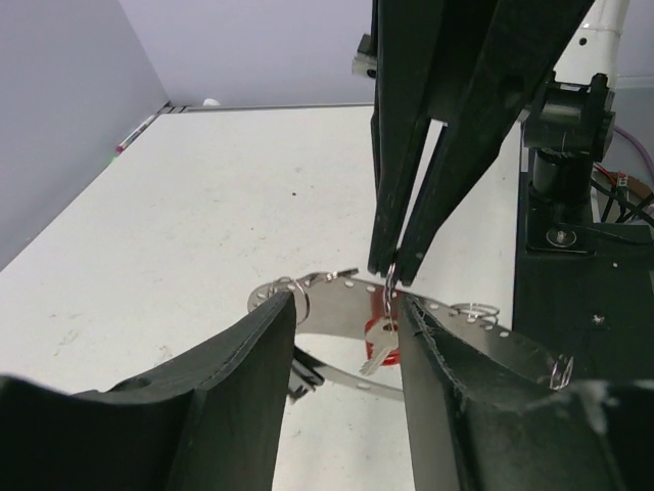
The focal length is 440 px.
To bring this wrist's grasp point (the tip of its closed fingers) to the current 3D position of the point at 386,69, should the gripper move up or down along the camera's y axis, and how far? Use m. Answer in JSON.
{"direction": "up", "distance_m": 0.075}

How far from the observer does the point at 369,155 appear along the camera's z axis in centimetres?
66.9

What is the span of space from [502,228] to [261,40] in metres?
0.586

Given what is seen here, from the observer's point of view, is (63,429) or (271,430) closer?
(63,429)

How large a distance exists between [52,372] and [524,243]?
54.5 centimetres

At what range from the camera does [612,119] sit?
0.402 m

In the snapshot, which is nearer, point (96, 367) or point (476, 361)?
point (476, 361)

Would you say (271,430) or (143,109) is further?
(143,109)

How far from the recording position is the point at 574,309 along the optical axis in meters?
0.405

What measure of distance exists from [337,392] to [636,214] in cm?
38.0

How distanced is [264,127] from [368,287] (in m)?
0.674

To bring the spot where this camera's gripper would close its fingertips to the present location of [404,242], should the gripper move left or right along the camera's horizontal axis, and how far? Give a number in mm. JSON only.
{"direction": "right", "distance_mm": 23}

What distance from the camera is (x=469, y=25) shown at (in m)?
0.134

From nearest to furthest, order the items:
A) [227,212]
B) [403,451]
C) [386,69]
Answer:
[386,69]
[403,451]
[227,212]

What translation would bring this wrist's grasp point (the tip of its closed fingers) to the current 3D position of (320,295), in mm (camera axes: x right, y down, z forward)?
(-9, 3, 44)

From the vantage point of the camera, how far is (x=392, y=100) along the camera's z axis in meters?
0.145

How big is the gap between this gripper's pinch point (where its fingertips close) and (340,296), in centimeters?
4.0

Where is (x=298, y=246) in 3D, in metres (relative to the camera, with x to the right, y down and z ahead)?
(-0.034, 0.001, 0.563)

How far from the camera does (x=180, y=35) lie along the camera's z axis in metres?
0.884

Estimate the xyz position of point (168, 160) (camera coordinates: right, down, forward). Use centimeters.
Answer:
(-27.6, -14.9, 79.7)

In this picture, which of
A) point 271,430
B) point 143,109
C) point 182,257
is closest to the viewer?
point 271,430

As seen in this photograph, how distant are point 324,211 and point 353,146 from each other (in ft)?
0.498

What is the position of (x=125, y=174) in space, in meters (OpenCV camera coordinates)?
(-0.349, -0.124, 0.796)

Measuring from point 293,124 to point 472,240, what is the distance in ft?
1.377

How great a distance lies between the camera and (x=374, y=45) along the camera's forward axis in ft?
0.621

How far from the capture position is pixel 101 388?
0.479 metres

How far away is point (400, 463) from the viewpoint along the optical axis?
0.352 meters
